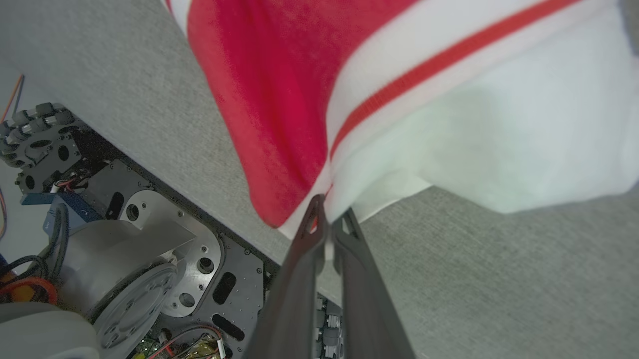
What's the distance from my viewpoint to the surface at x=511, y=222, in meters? Approximately 0.093m.
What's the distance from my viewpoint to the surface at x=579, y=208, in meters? Approximately 0.086m.
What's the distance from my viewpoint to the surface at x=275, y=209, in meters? Approximately 0.118m.
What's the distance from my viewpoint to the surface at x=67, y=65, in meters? Approximately 0.128m.
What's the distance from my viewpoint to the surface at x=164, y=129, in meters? Approximately 0.124m.
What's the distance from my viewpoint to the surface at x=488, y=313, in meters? Approximately 0.103m.
